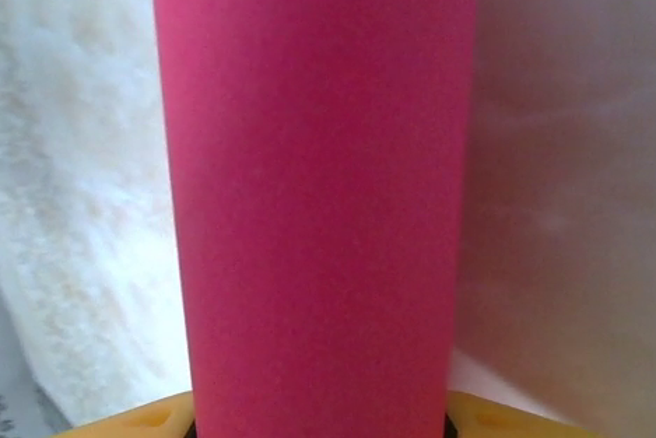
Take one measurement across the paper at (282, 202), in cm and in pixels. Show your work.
Actual span ≈ 3.5 cm
Edges: (174, 202), (460, 202)
Apparent span = 460 - 174 = 286 px
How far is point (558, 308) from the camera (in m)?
0.086
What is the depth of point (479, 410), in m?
0.080
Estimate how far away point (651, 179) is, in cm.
7.0
